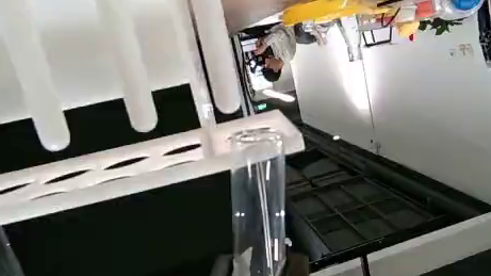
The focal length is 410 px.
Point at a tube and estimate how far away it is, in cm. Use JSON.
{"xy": [258, 168], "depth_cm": 13.6}
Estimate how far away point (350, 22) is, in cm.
106.3
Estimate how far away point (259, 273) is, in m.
0.137
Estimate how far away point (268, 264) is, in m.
0.137
